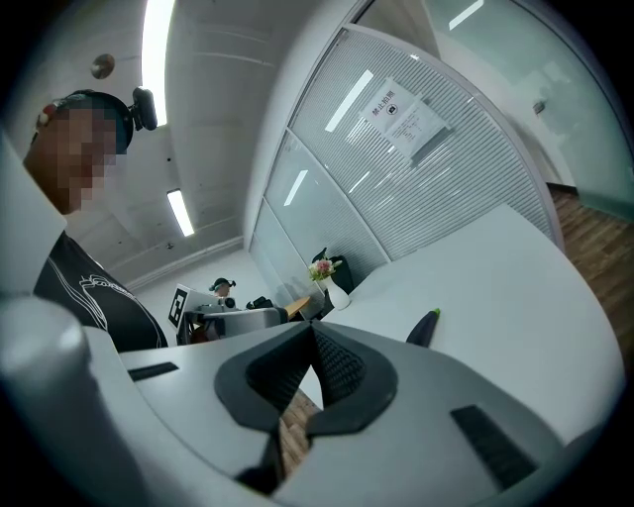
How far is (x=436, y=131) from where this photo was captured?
1.903 feet

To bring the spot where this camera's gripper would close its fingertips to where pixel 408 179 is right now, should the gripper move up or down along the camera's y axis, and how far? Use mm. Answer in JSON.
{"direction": "up", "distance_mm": 515}

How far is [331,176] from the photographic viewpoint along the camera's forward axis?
126.6 cm

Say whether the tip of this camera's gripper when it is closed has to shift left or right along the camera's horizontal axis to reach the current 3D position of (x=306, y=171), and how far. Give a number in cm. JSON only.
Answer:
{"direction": "left", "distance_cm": 9.3}

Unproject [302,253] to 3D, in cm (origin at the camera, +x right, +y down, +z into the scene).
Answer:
(-19.2, 5.0, 211.4)

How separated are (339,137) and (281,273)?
251.1 cm

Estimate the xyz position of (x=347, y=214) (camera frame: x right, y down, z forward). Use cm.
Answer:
(27.9, -32.5, 131.2)

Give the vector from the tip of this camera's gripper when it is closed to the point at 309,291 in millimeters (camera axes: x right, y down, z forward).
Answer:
(-100, 618, 2282)

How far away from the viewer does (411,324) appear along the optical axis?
0.37 meters

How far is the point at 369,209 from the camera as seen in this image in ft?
3.74

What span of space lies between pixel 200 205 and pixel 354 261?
3765mm

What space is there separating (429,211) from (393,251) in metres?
0.41

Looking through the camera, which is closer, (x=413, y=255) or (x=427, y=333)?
(x=427, y=333)

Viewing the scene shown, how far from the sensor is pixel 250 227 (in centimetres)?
327.1

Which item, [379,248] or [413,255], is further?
[379,248]

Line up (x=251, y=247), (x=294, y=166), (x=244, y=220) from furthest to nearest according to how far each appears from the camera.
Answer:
(x=251, y=247) > (x=244, y=220) > (x=294, y=166)

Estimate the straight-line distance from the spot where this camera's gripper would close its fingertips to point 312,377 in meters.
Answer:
0.47

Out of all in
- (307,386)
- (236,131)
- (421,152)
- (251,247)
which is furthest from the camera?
(251,247)

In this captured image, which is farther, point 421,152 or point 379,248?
point 379,248

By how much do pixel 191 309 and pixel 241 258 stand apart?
14.469 feet

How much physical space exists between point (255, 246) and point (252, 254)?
2.079 feet

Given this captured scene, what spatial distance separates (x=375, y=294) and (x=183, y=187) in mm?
3829

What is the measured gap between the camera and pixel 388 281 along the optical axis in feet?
2.64

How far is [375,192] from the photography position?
1.04 meters

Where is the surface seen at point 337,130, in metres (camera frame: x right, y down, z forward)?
(0.173, -0.986, 1.031)

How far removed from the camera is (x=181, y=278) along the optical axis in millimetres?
3201

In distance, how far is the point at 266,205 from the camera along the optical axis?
7.641 ft
